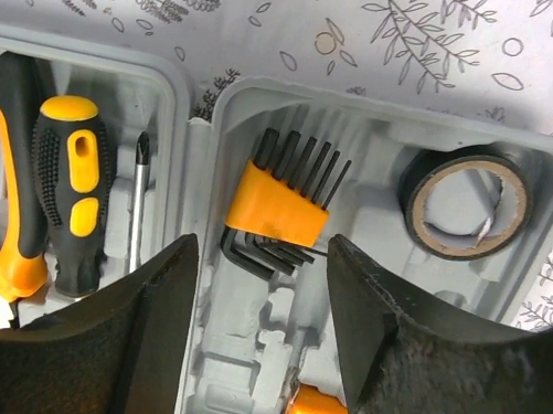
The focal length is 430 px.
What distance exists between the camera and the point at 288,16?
0.481ft

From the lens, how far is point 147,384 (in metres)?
0.09

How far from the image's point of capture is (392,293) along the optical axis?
0.09 metres

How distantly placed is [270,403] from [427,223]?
115 millimetres

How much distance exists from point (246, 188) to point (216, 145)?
24 mm

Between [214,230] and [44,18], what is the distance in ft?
0.33

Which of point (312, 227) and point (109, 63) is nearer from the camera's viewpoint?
point (109, 63)

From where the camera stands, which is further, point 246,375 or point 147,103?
point 246,375

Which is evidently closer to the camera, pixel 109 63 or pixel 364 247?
pixel 109 63

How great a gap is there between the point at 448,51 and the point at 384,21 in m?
0.02

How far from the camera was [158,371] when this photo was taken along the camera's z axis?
0.10 meters

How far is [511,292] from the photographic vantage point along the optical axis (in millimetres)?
160

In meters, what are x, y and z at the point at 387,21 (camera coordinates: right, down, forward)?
(0.038, -0.063, 0.144)

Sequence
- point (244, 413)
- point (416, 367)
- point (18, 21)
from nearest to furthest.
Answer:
1. point (416, 367)
2. point (18, 21)
3. point (244, 413)

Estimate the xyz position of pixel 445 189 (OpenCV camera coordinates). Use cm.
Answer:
(5.9, -0.6, 15.1)

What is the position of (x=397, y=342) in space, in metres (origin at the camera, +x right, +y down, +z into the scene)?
(0.020, 0.023, 0.073)

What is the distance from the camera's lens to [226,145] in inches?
5.95

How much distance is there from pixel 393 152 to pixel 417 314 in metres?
0.09

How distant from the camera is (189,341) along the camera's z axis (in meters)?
0.20

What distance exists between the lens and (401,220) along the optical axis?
0.512 ft

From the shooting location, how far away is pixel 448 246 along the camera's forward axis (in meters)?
0.16

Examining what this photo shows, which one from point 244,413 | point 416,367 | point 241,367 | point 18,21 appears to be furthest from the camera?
point 244,413

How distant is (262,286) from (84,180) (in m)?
0.09
